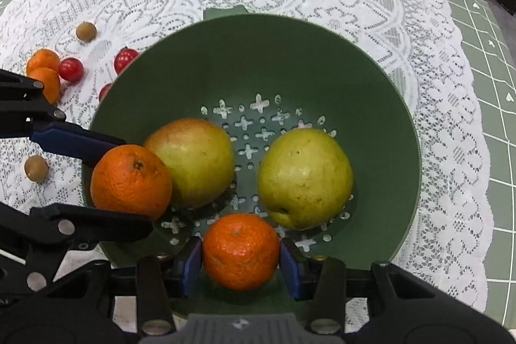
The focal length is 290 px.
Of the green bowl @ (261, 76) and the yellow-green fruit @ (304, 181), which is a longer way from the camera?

It's the green bowl.

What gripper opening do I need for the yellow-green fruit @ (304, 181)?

Somewhere near 0.06 m.

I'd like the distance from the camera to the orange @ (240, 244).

Looks like 0.13 m.

